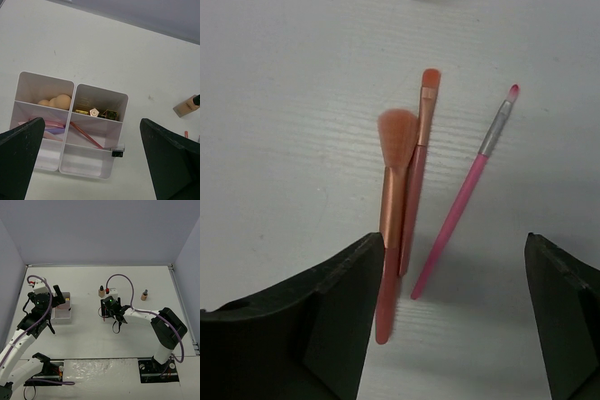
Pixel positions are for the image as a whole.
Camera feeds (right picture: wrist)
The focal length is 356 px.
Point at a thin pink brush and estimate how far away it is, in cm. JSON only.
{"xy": [468, 188], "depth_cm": 17.7}
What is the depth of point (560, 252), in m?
0.116
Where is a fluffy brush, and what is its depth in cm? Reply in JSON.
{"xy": [389, 194], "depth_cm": 17.3}
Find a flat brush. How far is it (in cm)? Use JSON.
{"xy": [421, 149], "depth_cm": 17.6}
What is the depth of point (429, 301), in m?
0.181
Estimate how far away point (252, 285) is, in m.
0.187
